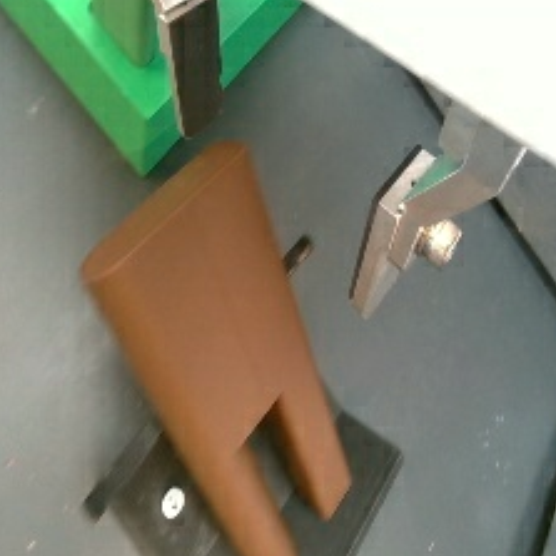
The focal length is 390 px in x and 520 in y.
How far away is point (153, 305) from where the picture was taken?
4.71 inches

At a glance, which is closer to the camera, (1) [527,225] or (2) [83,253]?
(2) [83,253]

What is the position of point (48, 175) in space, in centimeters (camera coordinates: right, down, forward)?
(-13.2, -4.4, 21.5)

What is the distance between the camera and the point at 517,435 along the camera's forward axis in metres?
0.30

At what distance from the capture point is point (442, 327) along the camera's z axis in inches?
11.58

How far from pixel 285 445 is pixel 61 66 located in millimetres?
203

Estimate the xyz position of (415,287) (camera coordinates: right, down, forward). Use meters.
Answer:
(0.101, 0.005, 0.293)

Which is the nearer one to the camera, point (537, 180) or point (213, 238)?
point (213, 238)

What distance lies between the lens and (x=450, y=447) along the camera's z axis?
27.4 centimetres

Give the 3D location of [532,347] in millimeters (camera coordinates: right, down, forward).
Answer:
(204, 42, 323)

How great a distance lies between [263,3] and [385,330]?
180mm

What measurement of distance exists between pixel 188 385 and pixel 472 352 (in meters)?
0.24

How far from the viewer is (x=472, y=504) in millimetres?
270

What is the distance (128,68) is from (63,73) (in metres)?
0.06

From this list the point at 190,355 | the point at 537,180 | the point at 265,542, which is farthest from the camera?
the point at 537,180

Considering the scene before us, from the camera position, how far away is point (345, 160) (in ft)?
0.97

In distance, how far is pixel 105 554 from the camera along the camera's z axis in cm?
18.8

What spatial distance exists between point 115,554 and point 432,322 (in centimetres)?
23.2

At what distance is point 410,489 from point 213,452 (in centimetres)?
16.3

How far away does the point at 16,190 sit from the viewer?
207 mm

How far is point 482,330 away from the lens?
0.31m

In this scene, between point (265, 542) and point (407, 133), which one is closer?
point (265, 542)

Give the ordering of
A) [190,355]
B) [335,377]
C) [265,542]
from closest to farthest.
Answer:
[190,355] < [265,542] < [335,377]
